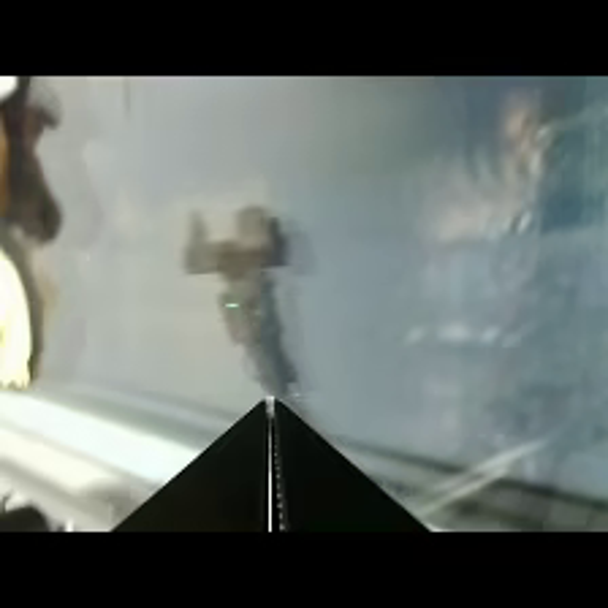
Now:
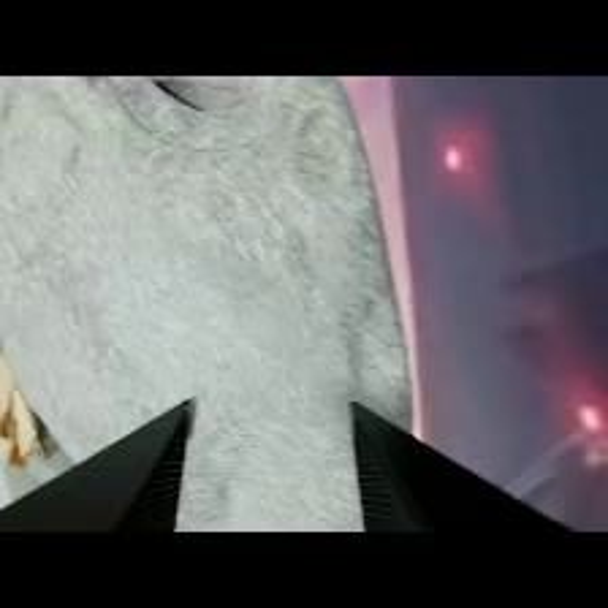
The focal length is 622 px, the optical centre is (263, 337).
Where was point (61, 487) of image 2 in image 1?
on the gripper
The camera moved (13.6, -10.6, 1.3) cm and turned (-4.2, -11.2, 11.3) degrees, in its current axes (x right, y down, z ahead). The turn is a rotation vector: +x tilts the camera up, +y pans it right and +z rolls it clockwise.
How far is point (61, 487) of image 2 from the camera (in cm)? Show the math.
Same point in image 1: it moves with the camera, so can't triangulate
Depth by eye ≈ 15.7 cm
